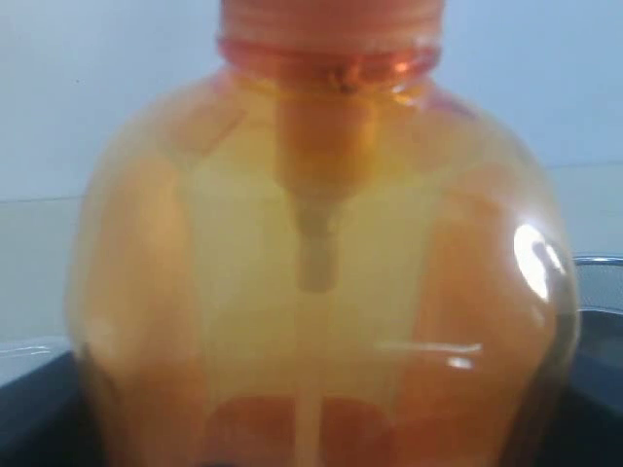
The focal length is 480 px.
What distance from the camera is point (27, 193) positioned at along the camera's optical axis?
18.25 inches

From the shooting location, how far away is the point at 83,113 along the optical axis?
1.418 feet

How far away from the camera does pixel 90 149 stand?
1.482 ft

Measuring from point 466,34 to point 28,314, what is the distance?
1.393ft

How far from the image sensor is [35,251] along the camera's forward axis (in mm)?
380

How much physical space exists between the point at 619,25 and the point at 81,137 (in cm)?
51.6

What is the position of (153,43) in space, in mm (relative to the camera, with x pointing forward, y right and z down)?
(409, -132, -143)

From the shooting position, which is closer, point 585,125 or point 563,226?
point 563,226

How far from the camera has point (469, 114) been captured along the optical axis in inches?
19.68

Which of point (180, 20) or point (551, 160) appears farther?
point (551, 160)

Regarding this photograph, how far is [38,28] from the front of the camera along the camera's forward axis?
38.9 cm

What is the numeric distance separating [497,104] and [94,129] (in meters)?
0.395

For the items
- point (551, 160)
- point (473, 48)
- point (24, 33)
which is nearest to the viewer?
point (24, 33)

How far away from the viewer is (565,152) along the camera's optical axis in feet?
1.780

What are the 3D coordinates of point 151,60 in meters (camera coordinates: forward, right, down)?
(0.416, -0.136, -0.130)

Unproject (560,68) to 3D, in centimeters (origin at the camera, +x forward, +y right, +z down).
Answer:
(48.0, 24.9, -14.2)

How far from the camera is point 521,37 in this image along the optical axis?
45.6 centimetres

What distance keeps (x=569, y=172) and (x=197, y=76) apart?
0.423 meters

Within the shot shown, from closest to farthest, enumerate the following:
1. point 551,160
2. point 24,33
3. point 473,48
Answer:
point 24,33 → point 473,48 → point 551,160

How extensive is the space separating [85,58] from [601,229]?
48.2cm

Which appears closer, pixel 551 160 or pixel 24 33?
pixel 24 33

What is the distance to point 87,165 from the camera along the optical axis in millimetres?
461
